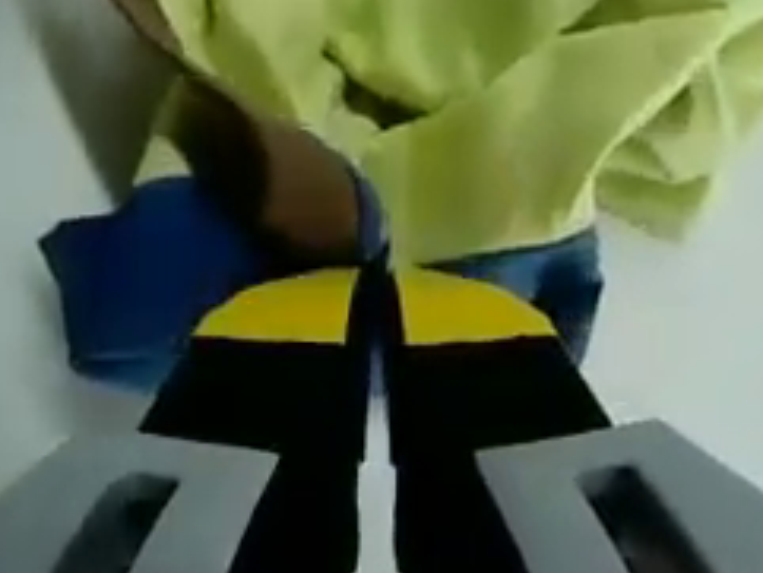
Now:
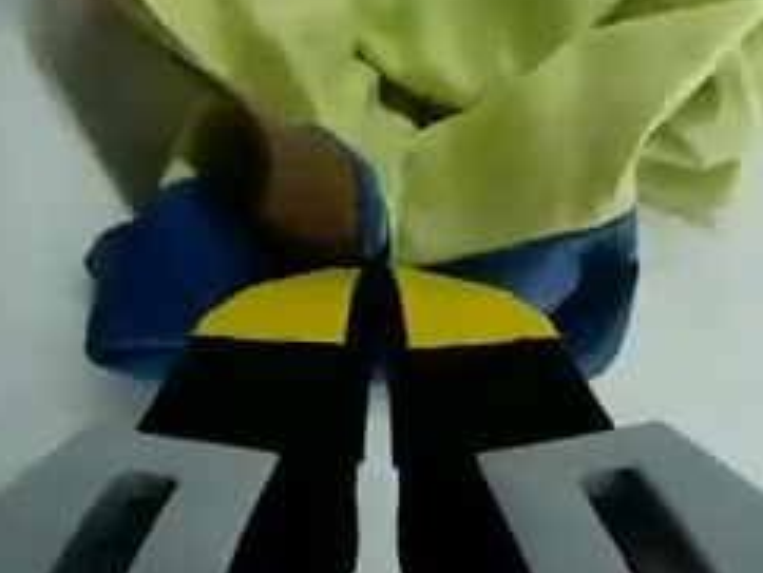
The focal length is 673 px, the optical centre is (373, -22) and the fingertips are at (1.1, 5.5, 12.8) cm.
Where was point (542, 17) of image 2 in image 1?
[510, 22]
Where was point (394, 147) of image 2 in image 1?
[357, 148]
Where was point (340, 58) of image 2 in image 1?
[310, 56]
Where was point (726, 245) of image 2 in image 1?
[693, 259]
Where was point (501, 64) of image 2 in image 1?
[466, 68]
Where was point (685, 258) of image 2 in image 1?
[651, 271]
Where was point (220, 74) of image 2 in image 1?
[204, 69]
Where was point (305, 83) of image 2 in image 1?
[282, 82]
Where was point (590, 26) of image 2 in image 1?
[558, 33]
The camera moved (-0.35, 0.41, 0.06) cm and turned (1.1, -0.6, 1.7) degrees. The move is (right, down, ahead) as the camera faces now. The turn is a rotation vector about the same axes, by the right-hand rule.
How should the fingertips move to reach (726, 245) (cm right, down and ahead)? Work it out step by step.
Match in image 1: (693, 259)
Lens distortion: too large to triangulate
Depth by eye ~ 17.5 cm
Right of the camera ~ 10.9 cm
Down from the camera ~ 8.3 cm
From the fingertips = (right, down, depth) - fingertips = (10.9, 8.3, 17.5) - (1.1, 5.5, 12.8) = (9.8, 2.8, 4.7) cm
Would the fingertips close on that exact spot? no
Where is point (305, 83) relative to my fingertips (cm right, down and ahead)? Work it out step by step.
Match in image 1: (282, 82)
Lens distortion: small
With the camera's turn undone = (282, 82) rotated by (-1.1, 0.6, -1.7) degrees = (292, 98)
Shift in y = 98 - 83 = 15 px
Pixels from centre = 98 - (-22) = 120 px
Depth = (focal length * move down - pixels from centre * move ahead) / shift = (673 * 0.41 - 120 * 0.06) / 15 = (275.93 - 7.2) / 15 = 268.73 / 15 = 17.9 cm
Right of the camera = (x - centre x) * depth / focal length = (305 - 373) * 17.9 / 673 = -1.8 cm
Down from the camera = (y - centre y) * depth / focal length = (83 - (-22)) * 17.9 / 673 = 2.8 cm
From the fingertips = (right, down, depth) - fingertips = (-1.8, 2.8, 17.9) - (1.1, 5.5, 12.8) = (-2.9, -2.7, 5.1) cm
Would the fingertips close on that exact spot? no
